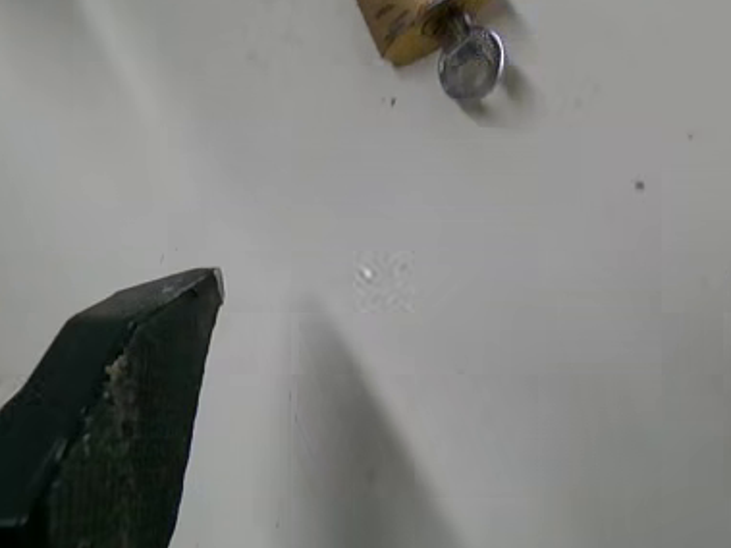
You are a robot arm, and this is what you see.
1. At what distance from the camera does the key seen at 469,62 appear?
136 mm
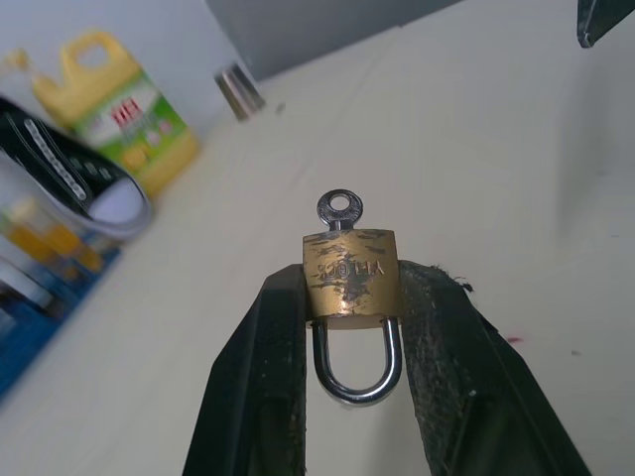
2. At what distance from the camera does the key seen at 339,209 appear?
102 mm
